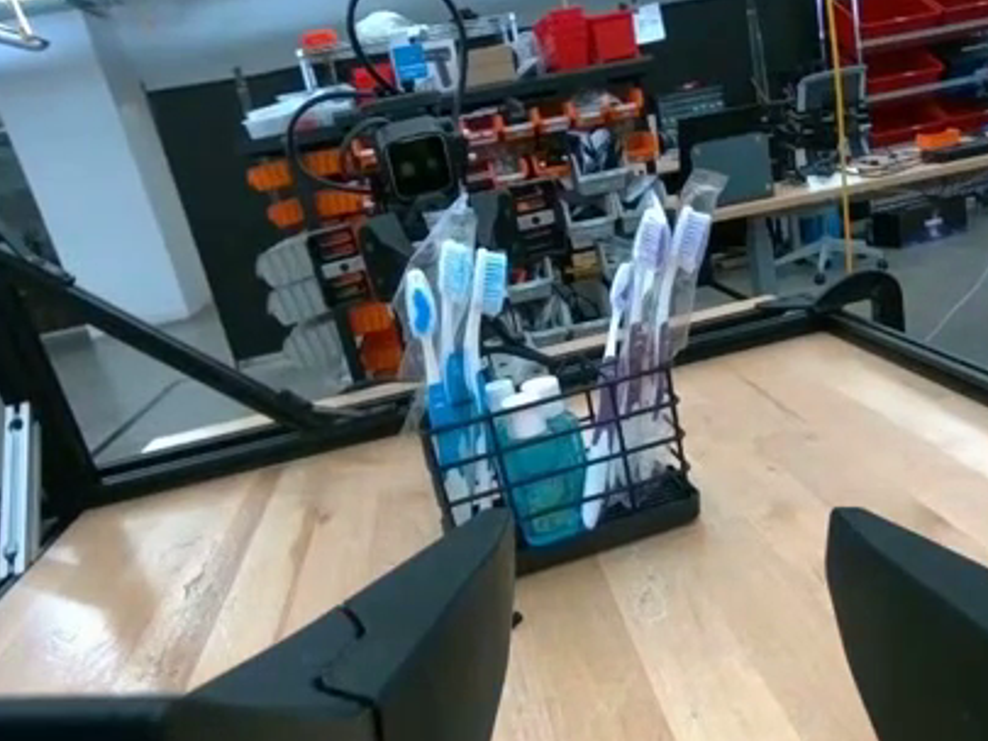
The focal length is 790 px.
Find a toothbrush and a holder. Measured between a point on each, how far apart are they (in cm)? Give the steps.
Toothbrush: at (603, 471), depth: about 46.7 cm
Holder: at (620, 408), depth: about 46.2 cm
Gap in the image plane: about 3.9 cm
Depth gap = 46.7 - 46.2 = 0.5 cm
Straight-line distance = sqrt(gap in the image plane^2 + depth gap^2) = sqrt(3.9^2 + 0.5^2) = 3.9 cm
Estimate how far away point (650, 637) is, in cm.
38.8
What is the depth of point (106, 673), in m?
0.45
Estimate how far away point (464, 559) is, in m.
0.09
